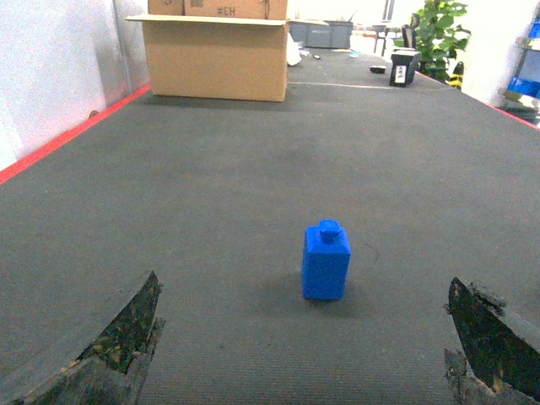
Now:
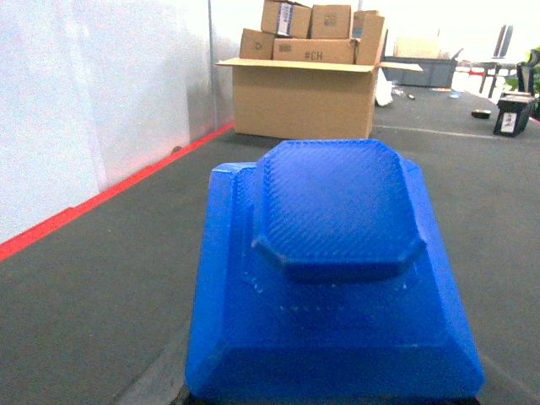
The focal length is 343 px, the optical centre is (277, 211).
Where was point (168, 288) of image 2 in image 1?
[129, 229]
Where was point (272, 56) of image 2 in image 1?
[183, 12]
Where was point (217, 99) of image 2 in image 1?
[127, 61]
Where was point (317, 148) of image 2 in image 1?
moved
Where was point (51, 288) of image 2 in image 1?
[2, 246]
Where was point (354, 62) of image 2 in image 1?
[266, 17]
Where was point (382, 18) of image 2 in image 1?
out of view
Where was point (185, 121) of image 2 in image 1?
[98, 83]
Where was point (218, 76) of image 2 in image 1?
[127, 36]
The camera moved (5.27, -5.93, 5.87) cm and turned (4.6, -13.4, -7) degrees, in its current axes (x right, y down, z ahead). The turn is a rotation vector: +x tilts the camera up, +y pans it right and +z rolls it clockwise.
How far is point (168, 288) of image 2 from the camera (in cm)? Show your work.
In image 1: (129, 229)
Lens distortion: small
With the camera's turn undone = (129, 229) rotated by (-4.6, 13.4, 7) degrees = (214, 242)
Shift in x = 214 - 168 = 46 px
Pixels from centre = 214 - 277 = -63 px
Depth = (focal length * move right - pixels from centre * move ahead) / shift = (343 * 5.27 - (-63) * 5.87) / 46 = (1807.61 - (-369.81)) / 46 = 2177.42 / 46 = 47.3 cm
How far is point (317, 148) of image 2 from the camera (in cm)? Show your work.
In image 1: it moved, so can't triangulate
Depth ≈ 7.3 cm
